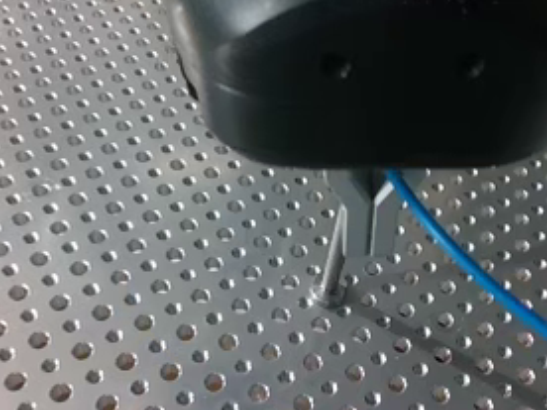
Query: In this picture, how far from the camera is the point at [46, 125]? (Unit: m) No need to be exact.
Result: 0.36 m or so.
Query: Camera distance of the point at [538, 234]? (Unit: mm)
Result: Maybe 334 mm.
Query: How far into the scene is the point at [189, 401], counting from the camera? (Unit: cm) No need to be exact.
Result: 26 cm or so.
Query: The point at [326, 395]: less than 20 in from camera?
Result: yes
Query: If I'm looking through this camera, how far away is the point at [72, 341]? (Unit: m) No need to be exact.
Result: Its depth is about 0.28 m.
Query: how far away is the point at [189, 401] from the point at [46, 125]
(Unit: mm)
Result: Approximately 189 mm.
